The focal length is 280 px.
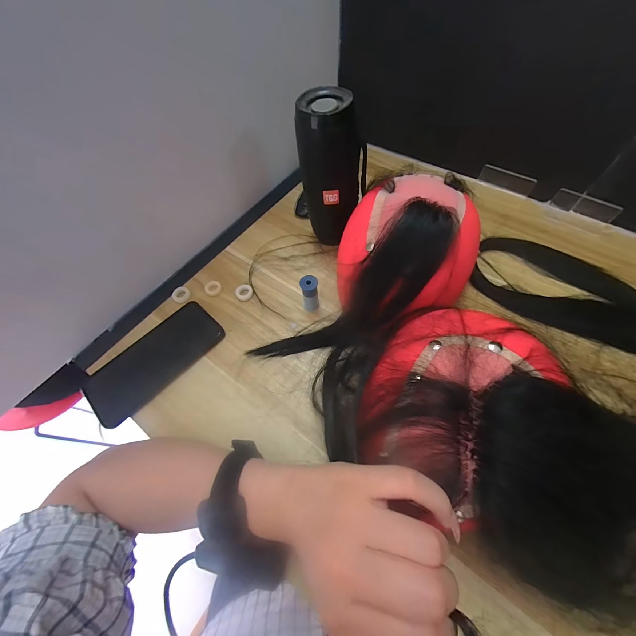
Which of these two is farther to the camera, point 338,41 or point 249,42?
point 338,41

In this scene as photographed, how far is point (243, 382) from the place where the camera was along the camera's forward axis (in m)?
0.324

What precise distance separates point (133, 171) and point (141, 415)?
0.854 ft

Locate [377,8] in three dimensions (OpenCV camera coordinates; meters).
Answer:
(0.094, -0.486, 0.433)

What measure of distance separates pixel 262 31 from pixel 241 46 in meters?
0.044

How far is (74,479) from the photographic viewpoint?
249 millimetres

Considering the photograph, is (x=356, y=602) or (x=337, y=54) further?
(x=337, y=54)

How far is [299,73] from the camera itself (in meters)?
0.434

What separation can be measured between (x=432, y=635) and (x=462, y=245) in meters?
0.283

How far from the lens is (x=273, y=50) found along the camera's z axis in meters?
0.391

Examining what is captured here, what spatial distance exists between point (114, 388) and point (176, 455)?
0.117m

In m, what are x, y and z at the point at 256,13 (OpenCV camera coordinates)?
(-0.079, -0.390, 0.353)

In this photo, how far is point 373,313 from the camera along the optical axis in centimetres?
29.1

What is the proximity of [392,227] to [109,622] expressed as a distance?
0.363m

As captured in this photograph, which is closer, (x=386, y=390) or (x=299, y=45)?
(x=386, y=390)

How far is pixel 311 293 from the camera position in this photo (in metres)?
0.339

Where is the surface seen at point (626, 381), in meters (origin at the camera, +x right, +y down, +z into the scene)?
(0.334, 0.069, 0.298)

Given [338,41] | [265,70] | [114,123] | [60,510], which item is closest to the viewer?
[60,510]

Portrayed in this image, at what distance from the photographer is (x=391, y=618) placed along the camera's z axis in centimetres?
11.9

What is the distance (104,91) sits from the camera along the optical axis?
228 mm

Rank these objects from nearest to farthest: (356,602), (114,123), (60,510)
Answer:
(356,602)
(60,510)
(114,123)

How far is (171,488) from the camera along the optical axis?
26.6 cm

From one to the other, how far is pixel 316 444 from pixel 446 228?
25.3 centimetres
